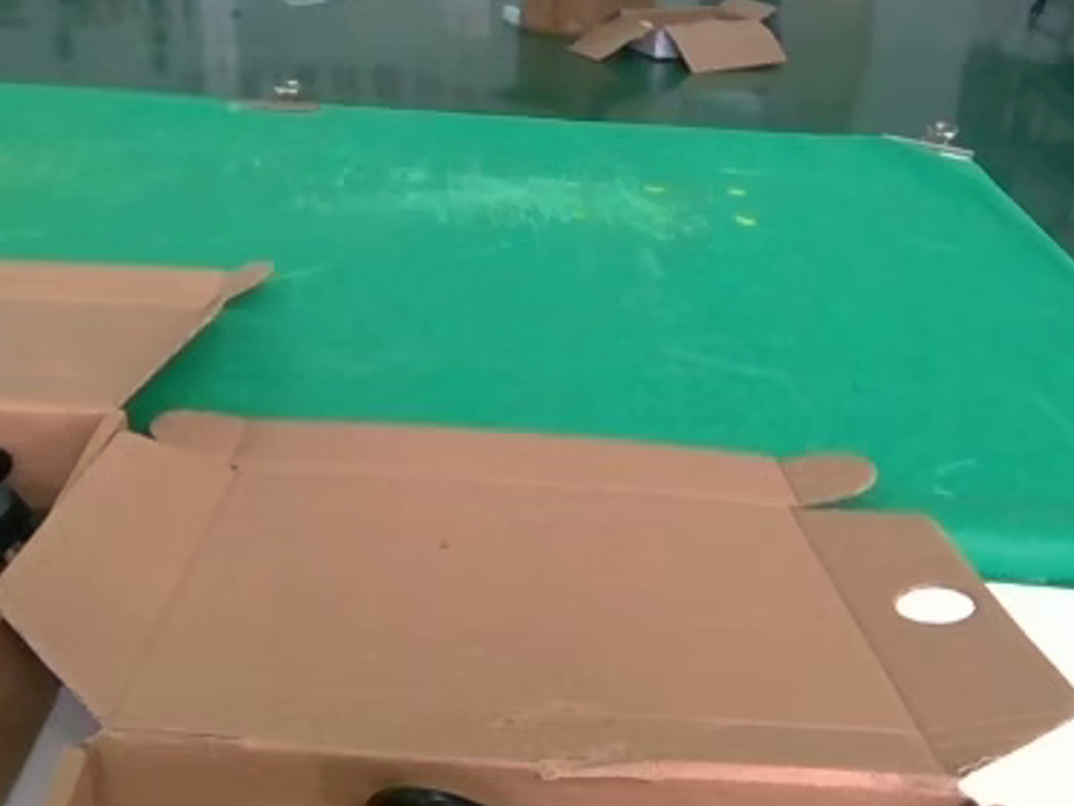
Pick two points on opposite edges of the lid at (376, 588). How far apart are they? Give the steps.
Real size ≈ 31.5 cm
Edges: (11, 566), (1014, 629)
Apparent size = sqrt((1014 - 11)^2 + (629 - 566)^2) = 1005 px
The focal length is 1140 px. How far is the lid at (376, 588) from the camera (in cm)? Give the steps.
Distance from the camera = focal length * real size / apparent size = 1140 * 31.5 / 1005 = 35.7 cm
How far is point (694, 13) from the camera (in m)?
3.469
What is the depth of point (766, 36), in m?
3.374
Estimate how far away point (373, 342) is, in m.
0.587
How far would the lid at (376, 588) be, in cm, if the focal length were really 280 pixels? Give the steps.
Distance from the camera = focal length * real size / apparent size = 280 * 31.5 / 1005 = 8.8 cm
